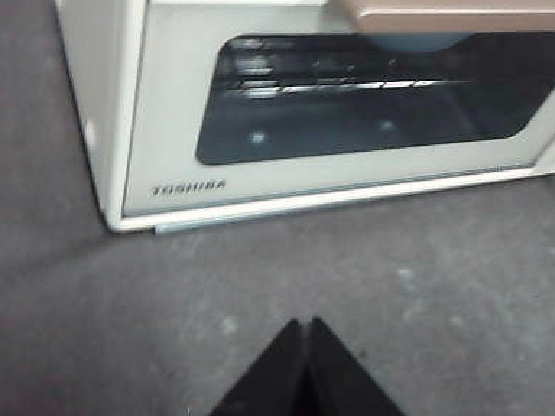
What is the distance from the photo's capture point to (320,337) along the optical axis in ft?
0.368

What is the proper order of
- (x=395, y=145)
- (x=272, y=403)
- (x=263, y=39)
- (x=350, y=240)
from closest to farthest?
(x=272, y=403)
(x=263, y=39)
(x=395, y=145)
(x=350, y=240)

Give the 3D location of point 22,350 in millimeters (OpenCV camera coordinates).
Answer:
(-128, 71, 342)

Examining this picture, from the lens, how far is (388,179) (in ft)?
1.384

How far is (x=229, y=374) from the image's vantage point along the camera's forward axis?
0.360 meters

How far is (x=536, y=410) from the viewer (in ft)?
1.281

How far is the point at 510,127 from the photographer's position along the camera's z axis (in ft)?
1.374

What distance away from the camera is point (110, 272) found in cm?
38.1

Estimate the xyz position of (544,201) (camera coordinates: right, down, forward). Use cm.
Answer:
(20.9, -0.5, 50.8)

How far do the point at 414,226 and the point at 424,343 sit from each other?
0.296ft

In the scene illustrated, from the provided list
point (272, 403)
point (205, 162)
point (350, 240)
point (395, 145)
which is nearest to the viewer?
point (272, 403)

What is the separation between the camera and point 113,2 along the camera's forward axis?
0.857ft

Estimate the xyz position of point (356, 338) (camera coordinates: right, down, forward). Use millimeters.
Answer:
(47, 78, 391)

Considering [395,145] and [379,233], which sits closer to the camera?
[395,145]

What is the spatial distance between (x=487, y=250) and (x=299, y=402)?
15.11 inches

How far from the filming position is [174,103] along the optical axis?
0.300 meters

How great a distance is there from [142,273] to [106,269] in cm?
2.0

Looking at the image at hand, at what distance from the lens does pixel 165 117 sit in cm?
30.7

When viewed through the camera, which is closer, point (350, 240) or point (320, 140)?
point (320, 140)

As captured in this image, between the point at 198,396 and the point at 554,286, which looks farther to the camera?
the point at 554,286

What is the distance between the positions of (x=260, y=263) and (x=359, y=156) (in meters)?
0.090

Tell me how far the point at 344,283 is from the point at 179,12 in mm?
215

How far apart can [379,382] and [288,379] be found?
29.5 cm
